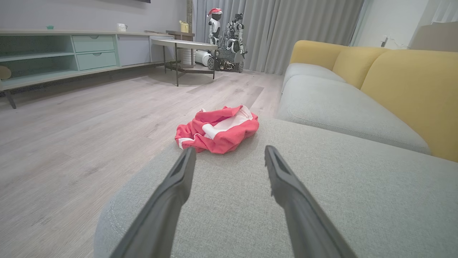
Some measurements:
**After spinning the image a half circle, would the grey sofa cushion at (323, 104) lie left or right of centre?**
left

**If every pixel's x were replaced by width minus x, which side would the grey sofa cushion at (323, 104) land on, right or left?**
left

